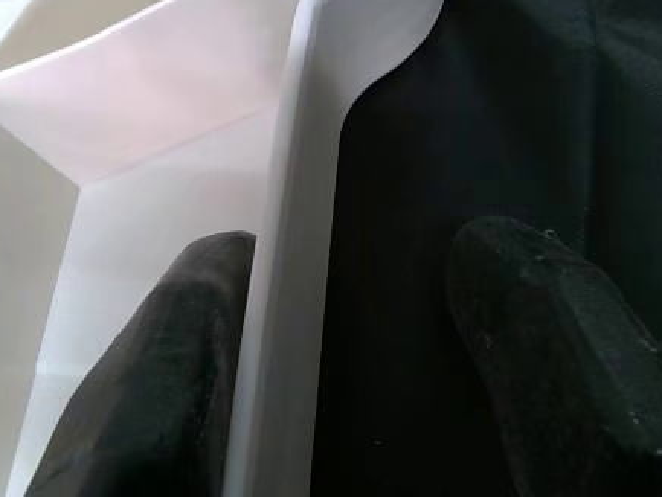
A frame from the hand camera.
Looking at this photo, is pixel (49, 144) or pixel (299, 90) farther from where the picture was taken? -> Pixel (49, 144) is more distant.
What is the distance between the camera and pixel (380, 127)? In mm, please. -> Estimated at 120 millimetres.
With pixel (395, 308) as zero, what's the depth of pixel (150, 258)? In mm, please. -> My estimate is 22 millimetres.
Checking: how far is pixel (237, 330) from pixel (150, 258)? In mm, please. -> That's roughly 62 millimetres.
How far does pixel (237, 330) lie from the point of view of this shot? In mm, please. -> Depth: 70 millimetres.
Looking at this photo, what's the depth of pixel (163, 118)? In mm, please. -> I'd say 122 millimetres.
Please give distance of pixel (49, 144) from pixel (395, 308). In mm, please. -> Around 75 millimetres.
